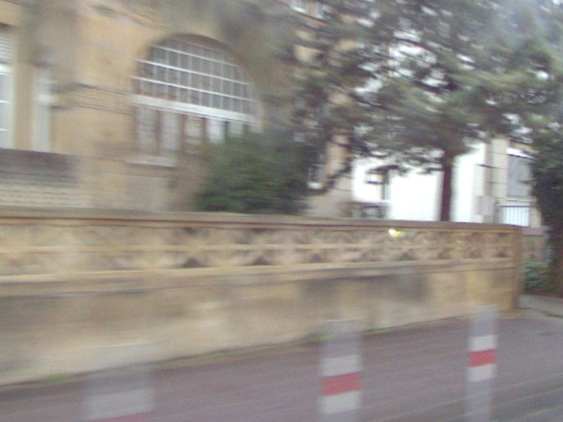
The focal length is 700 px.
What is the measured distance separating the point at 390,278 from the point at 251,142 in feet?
12.2

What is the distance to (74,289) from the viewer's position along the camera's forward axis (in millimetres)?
5850

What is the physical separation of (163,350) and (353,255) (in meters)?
3.01

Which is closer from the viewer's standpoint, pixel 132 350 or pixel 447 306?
pixel 132 350

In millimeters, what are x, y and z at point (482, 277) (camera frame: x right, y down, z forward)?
(3114, 994, 10992)

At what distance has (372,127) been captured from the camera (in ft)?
34.1

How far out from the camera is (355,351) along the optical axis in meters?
7.43

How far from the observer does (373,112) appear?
34.2 feet

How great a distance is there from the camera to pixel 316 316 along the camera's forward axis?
8.11 metres

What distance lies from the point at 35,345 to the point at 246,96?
26.8ft

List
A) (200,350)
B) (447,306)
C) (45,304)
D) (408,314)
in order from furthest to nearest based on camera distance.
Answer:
(447,306) > (408,314) > (200,350) > (45,304)

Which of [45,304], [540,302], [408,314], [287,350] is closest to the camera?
[45,304]

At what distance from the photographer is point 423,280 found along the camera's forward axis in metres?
9.77

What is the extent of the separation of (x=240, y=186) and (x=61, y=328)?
18.8 feet

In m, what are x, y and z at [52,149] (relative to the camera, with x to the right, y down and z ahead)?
(-3.28, -0.84, 9.98)

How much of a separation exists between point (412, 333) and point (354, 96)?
12.7 ft

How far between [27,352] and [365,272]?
4475 mm

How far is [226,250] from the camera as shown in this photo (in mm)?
7125

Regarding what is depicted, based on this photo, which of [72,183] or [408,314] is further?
[72,183]

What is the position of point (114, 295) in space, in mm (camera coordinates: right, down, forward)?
(-1469, 719, 6102)

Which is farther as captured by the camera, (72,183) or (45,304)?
(72,183)

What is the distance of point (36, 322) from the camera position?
18.3 feet

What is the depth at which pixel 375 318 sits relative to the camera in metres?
8.92
